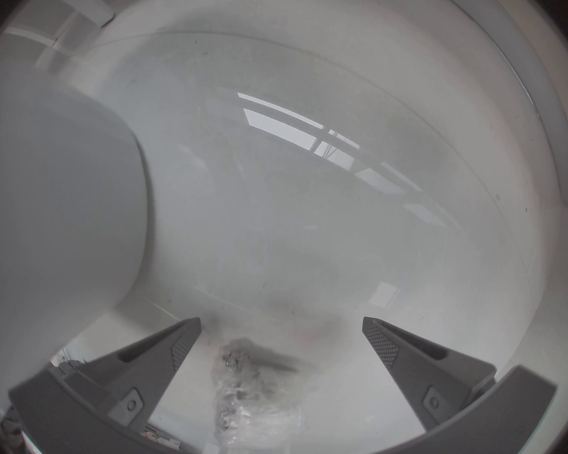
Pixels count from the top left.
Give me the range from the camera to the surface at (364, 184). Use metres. 0.110
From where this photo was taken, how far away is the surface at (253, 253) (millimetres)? 112
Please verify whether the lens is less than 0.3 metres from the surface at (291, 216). Yep.
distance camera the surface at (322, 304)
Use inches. 4.6
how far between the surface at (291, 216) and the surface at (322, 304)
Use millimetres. 68
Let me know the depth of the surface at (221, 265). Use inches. 4.4
